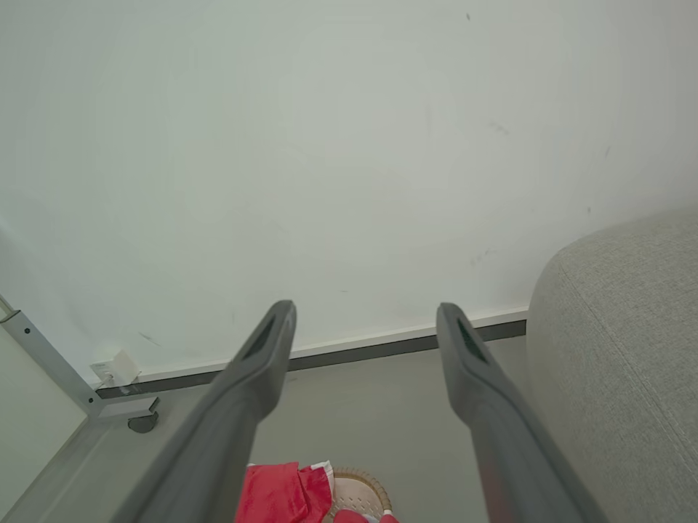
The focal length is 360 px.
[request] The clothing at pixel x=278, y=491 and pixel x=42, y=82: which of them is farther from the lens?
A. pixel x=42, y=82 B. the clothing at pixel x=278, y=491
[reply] A
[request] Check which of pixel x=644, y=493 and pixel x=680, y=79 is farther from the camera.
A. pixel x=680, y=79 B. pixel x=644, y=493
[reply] A
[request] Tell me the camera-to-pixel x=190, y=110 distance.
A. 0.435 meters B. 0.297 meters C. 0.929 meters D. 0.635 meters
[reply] D
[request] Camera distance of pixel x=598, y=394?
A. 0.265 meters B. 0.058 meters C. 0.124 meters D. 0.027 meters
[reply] A
